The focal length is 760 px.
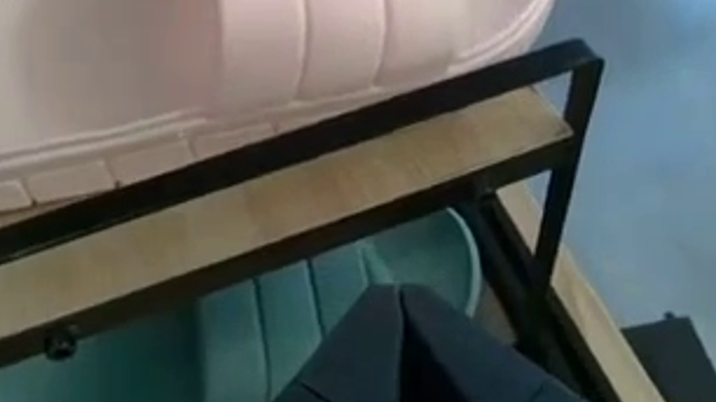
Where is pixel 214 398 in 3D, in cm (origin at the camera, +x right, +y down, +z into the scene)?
(-5.6, 7.7, 29.5)

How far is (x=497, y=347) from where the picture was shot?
8.5 centimetres

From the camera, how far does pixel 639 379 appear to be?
1.074 feet

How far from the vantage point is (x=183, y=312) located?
33.8cm

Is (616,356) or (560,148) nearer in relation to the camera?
(560,148)

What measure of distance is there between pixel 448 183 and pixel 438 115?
2.0 centimetres

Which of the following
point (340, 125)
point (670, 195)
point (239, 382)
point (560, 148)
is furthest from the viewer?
point (670, 195)

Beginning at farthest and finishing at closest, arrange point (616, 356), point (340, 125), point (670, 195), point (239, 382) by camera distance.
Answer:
point (670, 195) > point (616, 356) > point (239, 382) > point (340, 125)

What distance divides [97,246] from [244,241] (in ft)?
0.134

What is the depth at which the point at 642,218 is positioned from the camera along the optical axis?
4.641 feet

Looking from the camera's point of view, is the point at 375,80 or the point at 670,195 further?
the point at 670,195

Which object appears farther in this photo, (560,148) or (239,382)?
(239,382)

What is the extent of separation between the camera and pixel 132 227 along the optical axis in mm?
211

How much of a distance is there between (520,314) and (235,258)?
180 millimetres

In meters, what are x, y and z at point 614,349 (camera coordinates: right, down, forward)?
(0.111, 0.064, 0.334)

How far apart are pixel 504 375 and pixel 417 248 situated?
0.273 meters

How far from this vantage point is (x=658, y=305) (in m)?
1.305

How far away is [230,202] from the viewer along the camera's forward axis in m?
0.215

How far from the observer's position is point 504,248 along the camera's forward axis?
36.2cm

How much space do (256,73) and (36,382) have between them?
20.1 centimetres

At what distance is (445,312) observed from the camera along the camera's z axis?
96mm

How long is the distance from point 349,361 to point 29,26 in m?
0.198

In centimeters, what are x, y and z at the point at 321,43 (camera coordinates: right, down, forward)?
(-1.0, -4.2, 20.1)
